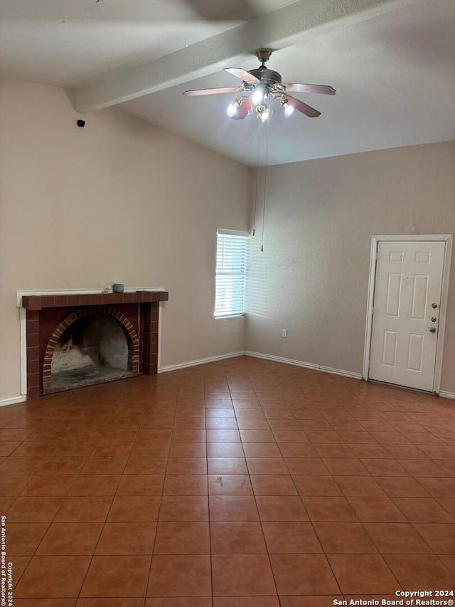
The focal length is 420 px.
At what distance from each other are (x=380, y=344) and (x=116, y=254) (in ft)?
11.3

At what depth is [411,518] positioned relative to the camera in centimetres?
252

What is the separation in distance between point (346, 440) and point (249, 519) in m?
1.45

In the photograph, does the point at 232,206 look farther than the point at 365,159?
Yes

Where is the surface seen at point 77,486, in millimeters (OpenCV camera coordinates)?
(-968, 1181, 2727)

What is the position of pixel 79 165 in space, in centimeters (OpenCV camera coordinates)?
(-157, -147, 448)

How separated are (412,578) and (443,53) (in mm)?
3295

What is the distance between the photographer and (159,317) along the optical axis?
17.7 feet

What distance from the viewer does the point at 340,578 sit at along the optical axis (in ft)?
6.60

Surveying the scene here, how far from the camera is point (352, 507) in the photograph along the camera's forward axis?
8.56 feet

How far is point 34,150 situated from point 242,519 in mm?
3766

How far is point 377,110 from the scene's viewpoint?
408cm

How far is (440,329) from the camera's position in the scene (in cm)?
481

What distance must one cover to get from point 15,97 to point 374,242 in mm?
4219

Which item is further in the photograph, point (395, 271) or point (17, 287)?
point (395, 271)

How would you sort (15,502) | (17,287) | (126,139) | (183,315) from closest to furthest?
(15,502) < (17,287) < (126,139) < (183,315)

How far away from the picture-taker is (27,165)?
13.4 ft

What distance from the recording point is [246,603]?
184 cm

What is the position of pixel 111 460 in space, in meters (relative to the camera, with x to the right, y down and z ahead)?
(-0.85, 1.15, 3.09)

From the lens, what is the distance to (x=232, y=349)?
6.61 meters

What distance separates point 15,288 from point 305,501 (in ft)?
10.6

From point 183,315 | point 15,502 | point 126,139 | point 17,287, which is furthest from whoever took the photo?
point 183,315

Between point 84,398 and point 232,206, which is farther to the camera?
point 232,206
